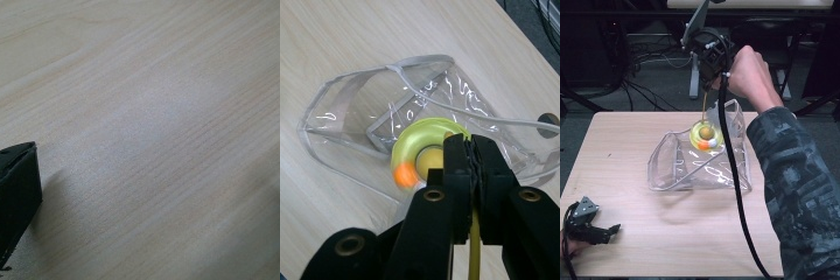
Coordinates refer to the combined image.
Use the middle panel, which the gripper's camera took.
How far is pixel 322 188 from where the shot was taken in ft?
1.465

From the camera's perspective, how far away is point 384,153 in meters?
0.432

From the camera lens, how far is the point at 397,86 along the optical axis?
1.504 ft

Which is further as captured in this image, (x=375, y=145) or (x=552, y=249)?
(x=375, y=145)

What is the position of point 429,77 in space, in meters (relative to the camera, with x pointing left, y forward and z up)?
(-0.019, 0.458, 0.113)

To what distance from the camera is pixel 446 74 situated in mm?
462

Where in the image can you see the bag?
(343, 127)

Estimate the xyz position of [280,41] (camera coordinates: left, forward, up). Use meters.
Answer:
(0.237, 0.457, 0.169)

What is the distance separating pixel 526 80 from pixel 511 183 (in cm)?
44.8

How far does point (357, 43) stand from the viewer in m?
0.461

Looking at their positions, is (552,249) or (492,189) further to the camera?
(492,189)

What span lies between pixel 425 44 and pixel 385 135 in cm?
18.1

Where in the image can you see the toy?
[426, 153]

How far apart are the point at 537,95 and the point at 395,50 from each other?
278mm

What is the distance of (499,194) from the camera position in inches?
3.04

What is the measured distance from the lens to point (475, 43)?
0.468 metres

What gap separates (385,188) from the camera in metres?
0.449

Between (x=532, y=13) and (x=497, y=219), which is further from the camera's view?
(x=532, y=13)
